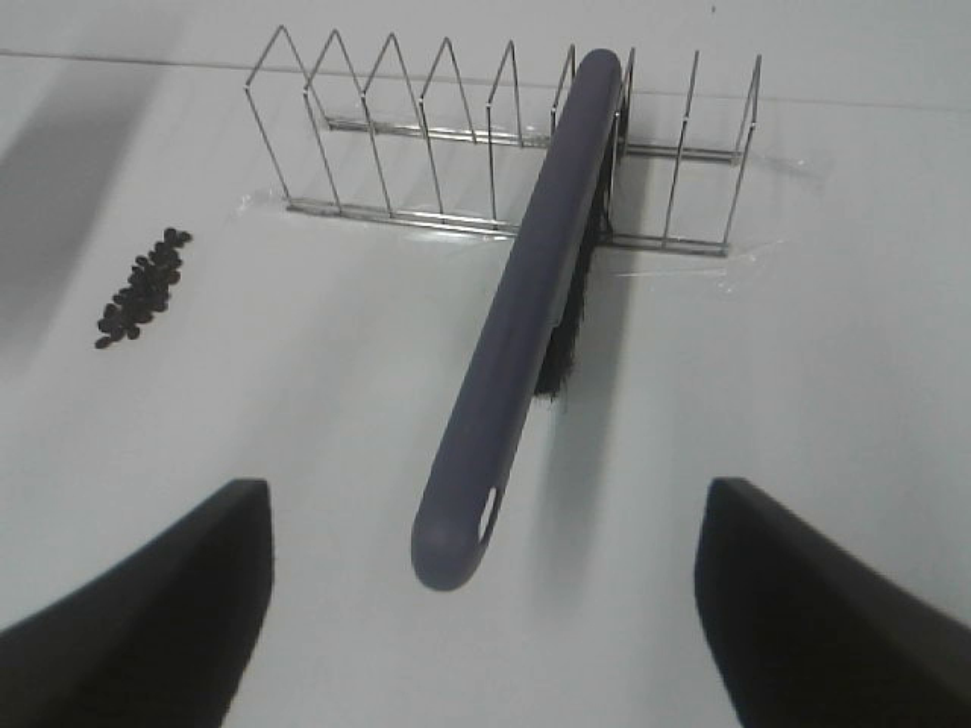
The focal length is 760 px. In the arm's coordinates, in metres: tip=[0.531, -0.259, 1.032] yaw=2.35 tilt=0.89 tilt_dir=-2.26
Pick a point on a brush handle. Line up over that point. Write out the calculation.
Brush handle: pixel (480, 440)
Going straight down, the gripper lands at: (545, 696)
Gap right in the picture ≈ -0.017 m
Gap up in the picture ≈ 0.078 m
Picture right, in the arm's axes = (cos(yaw), sin(yaw)) = (cos(2.35), sin(2.35)) = (-0.703, 0.711)
Picture up, in the arm's axes = (-sin(yaw), cos(yaw)) = (-0.711, -0.703)
Move = gap right · picture right + gap up · picture up = -0.017 · (-0.703, 0.711) + 0.078 · (-0.711, -0.703) = (-0.044, -0.067) m
Goal = tip + move = (0.531, -0.259) + (-0.044, -0.067) = (0.487, -0.326) m
Distance to move = √((-0.044)² + (-0.067)²) = 0.080 m
Already lined up (within 0.02 m)? 0.080 ≥ 0.02, so no
